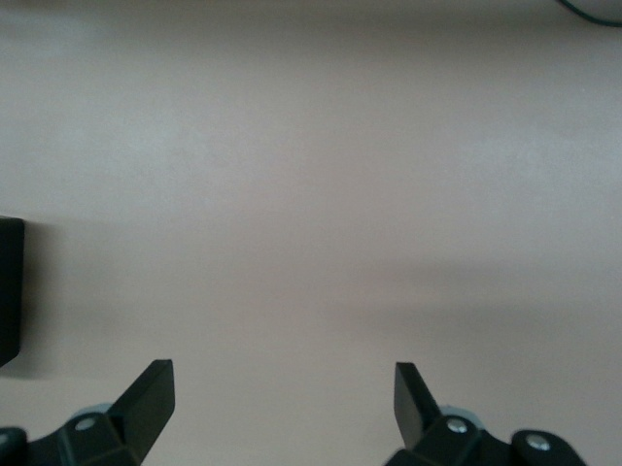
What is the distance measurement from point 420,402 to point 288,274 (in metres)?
0.458

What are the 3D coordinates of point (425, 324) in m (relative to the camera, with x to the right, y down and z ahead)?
(0.171, 0.138, 0.574)

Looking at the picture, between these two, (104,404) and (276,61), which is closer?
(276,61)

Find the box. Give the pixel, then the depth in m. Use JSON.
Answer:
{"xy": [11, 290], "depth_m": 0.545}

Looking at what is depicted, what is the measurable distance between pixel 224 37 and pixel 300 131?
17.4 centimetres

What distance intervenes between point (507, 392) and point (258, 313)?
409 millimetres

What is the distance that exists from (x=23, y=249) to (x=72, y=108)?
0.226 m

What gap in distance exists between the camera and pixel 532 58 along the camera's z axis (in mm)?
534

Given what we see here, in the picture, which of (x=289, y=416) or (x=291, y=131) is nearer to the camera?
(x=291, y=131)

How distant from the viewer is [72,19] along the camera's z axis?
21.19 inches

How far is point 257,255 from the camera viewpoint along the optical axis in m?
0.568

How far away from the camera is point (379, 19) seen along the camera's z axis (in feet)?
1.747

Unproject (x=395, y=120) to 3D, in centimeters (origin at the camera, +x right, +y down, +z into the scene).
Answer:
(11.9, -16.5, 54.6)

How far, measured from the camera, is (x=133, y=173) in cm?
55.9

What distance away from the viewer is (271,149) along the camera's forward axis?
55.2 cm

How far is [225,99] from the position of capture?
54.6cm

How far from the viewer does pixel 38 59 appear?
1.786 ft
